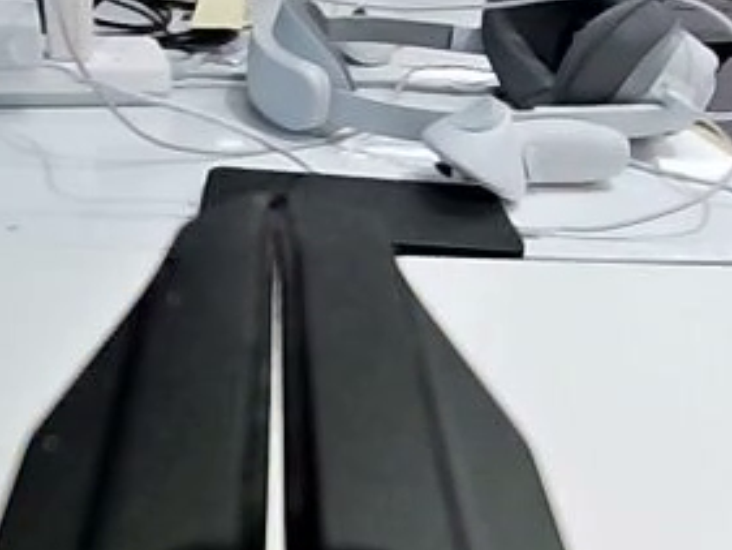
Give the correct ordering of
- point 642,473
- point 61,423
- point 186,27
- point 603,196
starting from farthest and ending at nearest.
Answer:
point 186,27 > point 603,196 > point 642,473 > point 61,423

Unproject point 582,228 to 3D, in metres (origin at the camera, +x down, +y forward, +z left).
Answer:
(-0.026, 0.434, -0.112)

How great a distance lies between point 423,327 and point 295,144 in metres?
0.42

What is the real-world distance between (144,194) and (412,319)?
0.35 m

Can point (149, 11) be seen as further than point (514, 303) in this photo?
Yes

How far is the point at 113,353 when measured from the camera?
70 mm

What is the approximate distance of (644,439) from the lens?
0.947 feet

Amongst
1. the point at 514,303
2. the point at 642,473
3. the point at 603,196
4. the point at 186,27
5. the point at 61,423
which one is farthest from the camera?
the point at 186,27

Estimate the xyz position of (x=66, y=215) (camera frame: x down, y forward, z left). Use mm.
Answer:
(-29, 370, 146)

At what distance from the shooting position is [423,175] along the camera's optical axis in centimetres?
45.8

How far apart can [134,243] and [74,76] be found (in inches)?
7.90

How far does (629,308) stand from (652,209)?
12.5 cm

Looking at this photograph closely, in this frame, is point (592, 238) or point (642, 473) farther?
point (592, 238)

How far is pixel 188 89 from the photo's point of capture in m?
0.56

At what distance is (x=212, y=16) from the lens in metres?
0.72

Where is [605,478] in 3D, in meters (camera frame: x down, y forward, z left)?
(0.062, 0.268, -0.073)

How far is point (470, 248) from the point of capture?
0.39m

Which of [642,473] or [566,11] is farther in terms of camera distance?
[566,11]

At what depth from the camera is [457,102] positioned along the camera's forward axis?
1.906 ft

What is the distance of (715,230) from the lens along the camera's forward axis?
45.4cm

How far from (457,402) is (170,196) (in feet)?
1.17

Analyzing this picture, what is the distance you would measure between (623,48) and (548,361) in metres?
0.27

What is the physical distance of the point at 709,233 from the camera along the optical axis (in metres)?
0.45
